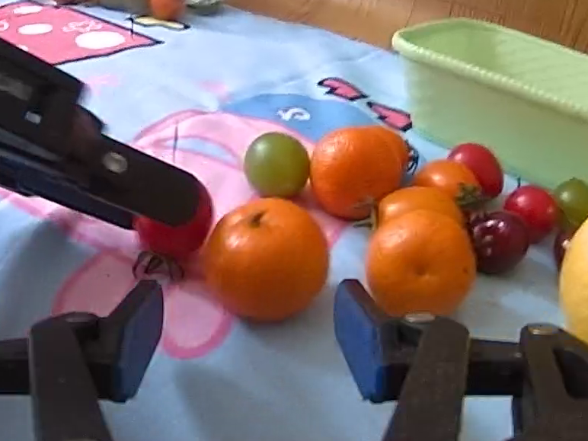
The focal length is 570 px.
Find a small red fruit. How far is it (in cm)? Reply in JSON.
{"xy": [168, 241], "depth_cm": 19.0}
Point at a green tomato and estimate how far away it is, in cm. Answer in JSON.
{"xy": [274, 162], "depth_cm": 23.8}
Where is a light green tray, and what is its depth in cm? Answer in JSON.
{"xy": [554, 111], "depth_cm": 25.1}
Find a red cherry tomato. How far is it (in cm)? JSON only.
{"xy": [532, 203], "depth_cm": 22.3}
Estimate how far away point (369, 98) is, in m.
0.366
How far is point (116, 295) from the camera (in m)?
0.186
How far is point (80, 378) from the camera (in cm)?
7.7
